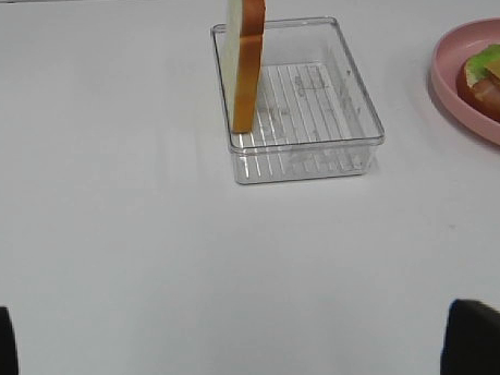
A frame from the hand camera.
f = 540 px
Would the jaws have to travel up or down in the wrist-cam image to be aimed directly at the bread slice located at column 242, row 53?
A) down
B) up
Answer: B
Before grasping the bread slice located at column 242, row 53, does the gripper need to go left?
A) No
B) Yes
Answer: A
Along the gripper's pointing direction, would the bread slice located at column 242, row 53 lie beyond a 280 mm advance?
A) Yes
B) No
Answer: A
